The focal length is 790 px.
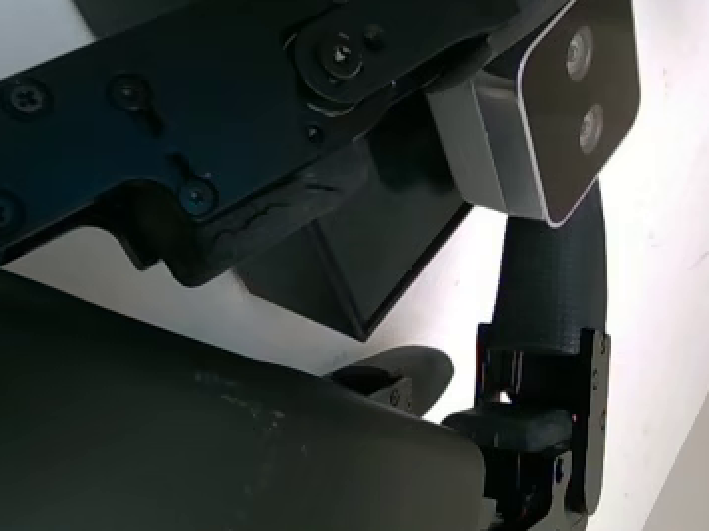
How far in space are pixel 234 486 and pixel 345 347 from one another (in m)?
0.152

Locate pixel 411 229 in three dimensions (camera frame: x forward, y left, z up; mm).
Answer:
(162, -12, 7)

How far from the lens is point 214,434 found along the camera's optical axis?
2.71 inches

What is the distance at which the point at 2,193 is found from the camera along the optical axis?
7.2 cm

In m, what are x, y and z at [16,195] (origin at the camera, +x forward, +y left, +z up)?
(0.073, 0.030, 0.006)

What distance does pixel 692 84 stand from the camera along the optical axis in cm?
39.1

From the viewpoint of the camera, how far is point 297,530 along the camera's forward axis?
0.076 meters

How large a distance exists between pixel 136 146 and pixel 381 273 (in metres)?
0.086

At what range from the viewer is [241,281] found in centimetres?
18.1

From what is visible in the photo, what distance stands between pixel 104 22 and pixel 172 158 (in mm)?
62

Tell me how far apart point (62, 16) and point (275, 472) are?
9.4cm

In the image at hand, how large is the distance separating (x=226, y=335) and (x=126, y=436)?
0.404ft

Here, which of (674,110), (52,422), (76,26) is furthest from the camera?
(674,110)

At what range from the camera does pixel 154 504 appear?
0.065 m

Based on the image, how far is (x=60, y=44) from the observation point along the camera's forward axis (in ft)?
0.438

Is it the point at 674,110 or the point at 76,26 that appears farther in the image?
the point at 674,110

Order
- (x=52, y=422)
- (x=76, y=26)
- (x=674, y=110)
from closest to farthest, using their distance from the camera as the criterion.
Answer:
(x=52, y=422) < (x=76, y=26) < (x=674, y=110)

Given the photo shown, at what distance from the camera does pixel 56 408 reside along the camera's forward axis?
59 mm

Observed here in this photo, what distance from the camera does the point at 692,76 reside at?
38.8cm

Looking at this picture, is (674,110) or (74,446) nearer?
(74,446)

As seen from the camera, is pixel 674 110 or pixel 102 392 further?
pixel 674 110

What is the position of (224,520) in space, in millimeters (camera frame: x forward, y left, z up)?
(70, 11, -22)
